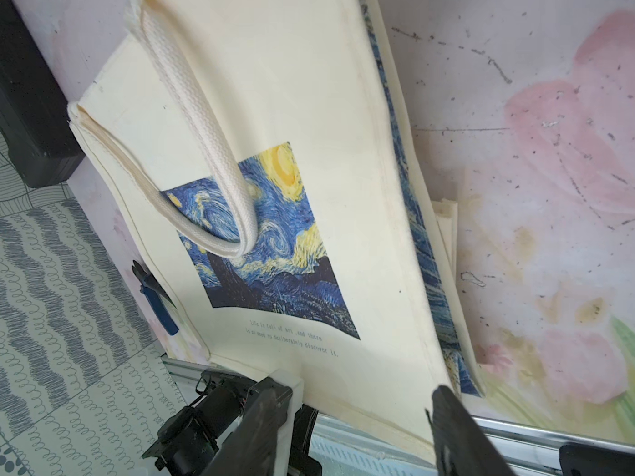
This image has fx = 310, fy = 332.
If I'm looking through this camera, how far away is point [586, 289]? Answer in a sentence.
From where the picture was taken, point [586, 289] is about 17.7 centimeters away.
Given 40 centimeters, is point [597, 368] nearer the camera than that? Write 1 for yes and 0 for no.
1
How far is point [459, 77] located from point [246, 231]? Answer in a sentence.
The distance from point [459, 77] to point [246, 231] is 18.0 centimeters.
Camera-wise, point [246, 231] or point [615, 195], which is closer? Answer in a sentence.
The nearer to the camera, of point [246, 231] and point [615, 195], is point [615, 195].
how far behind point [434, 432], depth-wise, is point [459, 77]? Answer in a sentence.
Relative to point [434, 432], point [459, 77] is further back by 8.0 centimeters.
How far is point [597, 368] from point [434, 432]? Answer in a sentence.
As the crow flies, point [597, 368] to point [434, 432] is 18.3 centimeters.
